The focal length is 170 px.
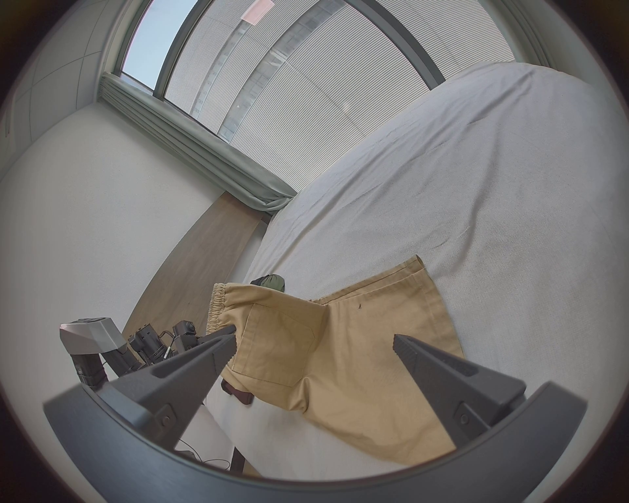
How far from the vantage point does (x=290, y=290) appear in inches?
20.99

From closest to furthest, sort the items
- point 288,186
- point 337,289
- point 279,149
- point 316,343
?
point 316,343, point 337,289, point 279,149, point 288,186

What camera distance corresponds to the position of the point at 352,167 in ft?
2.437

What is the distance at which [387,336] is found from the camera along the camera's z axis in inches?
8.96

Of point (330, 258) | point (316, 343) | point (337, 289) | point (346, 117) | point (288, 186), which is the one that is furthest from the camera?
point (288, 186)

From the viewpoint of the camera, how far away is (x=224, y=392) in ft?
1.500

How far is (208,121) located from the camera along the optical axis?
3.284ft

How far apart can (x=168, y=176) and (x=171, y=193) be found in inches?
7.36

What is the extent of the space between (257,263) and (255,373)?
0.807 m

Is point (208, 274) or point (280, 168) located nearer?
point (208, 274)

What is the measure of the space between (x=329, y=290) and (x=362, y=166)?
534 millimetres

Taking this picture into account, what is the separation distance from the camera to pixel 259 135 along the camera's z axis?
1.087m

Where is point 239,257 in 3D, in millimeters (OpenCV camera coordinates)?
(-537, 41, 1164)

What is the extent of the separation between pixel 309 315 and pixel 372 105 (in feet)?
4.083

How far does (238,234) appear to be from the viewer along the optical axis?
1220 mm

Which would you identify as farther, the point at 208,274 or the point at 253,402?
the point at 208,274

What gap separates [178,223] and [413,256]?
4.328 ft

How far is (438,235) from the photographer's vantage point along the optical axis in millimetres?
246

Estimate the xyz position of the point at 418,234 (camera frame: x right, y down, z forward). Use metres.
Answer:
(0.191, -0.032, 0.281)

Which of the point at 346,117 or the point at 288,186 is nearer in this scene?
the point at 346,117

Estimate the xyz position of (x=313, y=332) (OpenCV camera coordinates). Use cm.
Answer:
(-0.1, 16.2, 32.2)

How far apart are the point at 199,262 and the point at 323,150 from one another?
1137 millimetres

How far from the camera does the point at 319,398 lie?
23.8 cm
